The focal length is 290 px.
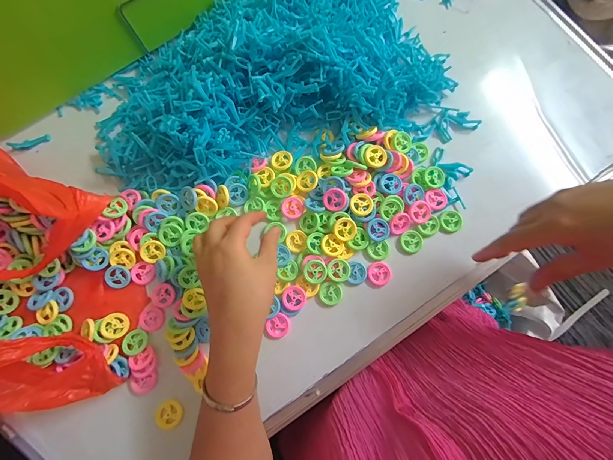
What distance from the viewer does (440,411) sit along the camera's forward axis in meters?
0.282

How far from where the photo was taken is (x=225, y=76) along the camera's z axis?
38.1cm

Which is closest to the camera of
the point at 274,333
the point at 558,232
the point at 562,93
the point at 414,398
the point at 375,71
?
the point at 558,232

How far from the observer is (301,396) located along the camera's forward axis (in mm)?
351

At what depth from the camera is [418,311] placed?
1.305 ft

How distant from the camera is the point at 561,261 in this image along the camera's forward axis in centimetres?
27.8

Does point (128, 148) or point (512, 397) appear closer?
point (512, 397)

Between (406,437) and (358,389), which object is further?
(358,389)

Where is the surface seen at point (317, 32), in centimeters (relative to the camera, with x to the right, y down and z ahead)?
(1.3, -23.9, 35.7)

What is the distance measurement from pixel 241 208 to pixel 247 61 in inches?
7.49

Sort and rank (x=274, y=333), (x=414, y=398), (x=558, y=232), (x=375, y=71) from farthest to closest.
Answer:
(x=375, y=71) > (x=274, y=333) > (x=414, y=398) > (x=558, y=232)

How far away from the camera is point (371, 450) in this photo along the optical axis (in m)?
0.276

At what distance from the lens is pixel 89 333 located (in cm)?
34.3

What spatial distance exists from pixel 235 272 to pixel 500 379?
283mm

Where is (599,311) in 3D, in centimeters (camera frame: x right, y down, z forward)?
(83.9, 23.5, 84.4)

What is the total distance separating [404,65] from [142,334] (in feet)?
1.627

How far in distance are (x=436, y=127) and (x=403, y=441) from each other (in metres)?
0.382

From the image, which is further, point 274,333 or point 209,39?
point 209,39

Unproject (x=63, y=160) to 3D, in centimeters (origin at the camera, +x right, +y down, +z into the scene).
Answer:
(-34.0, -9.7, 41.3)

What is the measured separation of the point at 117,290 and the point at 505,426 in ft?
1.424

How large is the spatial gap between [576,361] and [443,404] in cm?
13.5

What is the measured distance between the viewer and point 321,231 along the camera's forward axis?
15.02 inches

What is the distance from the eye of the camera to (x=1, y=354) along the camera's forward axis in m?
0.290
